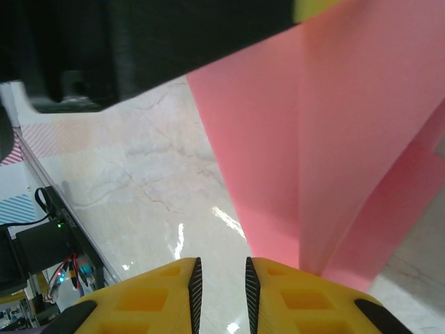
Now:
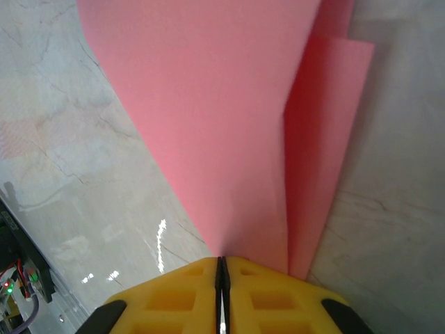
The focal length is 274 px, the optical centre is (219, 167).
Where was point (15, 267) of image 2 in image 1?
[69, 260]
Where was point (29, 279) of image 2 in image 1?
[80, 271]
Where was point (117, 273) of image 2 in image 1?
hidden
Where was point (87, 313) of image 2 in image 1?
hidden
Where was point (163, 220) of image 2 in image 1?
hidden
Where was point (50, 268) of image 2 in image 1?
[104, 266]
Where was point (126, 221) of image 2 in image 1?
[211, 251]
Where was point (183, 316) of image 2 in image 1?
on the gripper
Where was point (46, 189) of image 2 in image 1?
[121, 204]
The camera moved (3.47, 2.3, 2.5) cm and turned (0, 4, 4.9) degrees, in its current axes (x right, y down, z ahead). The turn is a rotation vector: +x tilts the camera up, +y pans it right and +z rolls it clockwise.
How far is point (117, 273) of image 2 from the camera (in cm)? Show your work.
Match in image 1: hidden, so can't triangulate
Depth by eye: about 16.8 cm
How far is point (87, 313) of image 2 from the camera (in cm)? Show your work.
Match in image 1: hidden, so can't triangulate
Depth by eye: about 25.4 cm
